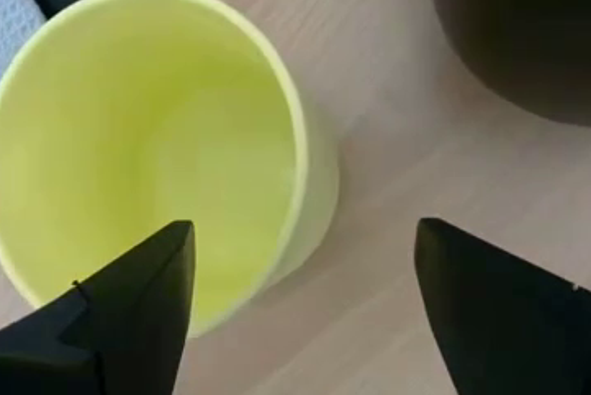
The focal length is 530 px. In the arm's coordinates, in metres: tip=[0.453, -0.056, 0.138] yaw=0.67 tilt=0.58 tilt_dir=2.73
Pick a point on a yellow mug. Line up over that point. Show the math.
Yellow mug: pixel (143, 148)
Where the gripper would land: (355, 231)
Gap right in the image ≈ -0.075 m
Gap up in the image ≈ 0.031 m
Image right, in the arm's axes = (cos(yaw), sin(yaw)) = (cos(0.67), sin(0.67)) = (0.784, 0.621)
Image up, in the arm's axes = (-sin(yaw), cos(yaw)) = (-0.621, 0.784)
Move = gap right · image right + gap up · image up = -0.075 · (0.784, 0.621) + 0.031 · (-0.621, 0.784) = (-0.078, -0.022) m
New position = tip + move = (0.453, -0.056) + (-0.078, -0.022) = (0.375, -0.078) m
Distance to move = √((-0.078)² + (-0.022)²) = 0.081 m
Lined up to begin with (within 0.02 m)? 0.081 ≥ 0.02, so no
